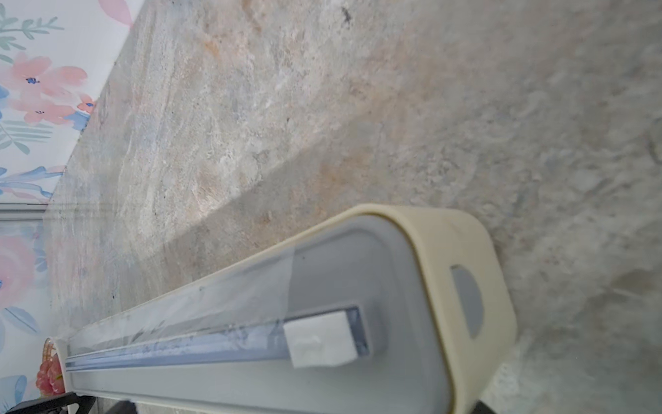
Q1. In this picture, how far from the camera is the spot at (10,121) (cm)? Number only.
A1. 44

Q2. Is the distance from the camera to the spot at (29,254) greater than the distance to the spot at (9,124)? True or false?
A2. true

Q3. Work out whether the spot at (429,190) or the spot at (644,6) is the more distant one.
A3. spot at (429,190)

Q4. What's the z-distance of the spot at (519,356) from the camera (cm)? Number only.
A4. 11

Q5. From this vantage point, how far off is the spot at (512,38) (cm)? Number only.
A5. 12

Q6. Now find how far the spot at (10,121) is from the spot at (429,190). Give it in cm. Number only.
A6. 58

